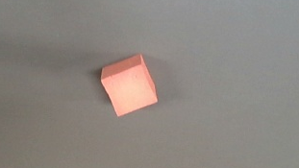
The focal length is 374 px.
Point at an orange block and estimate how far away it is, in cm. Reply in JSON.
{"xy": [130, 84], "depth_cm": 51.4}
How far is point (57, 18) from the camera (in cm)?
55.6
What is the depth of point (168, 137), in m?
0.60
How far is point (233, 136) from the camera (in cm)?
59.7
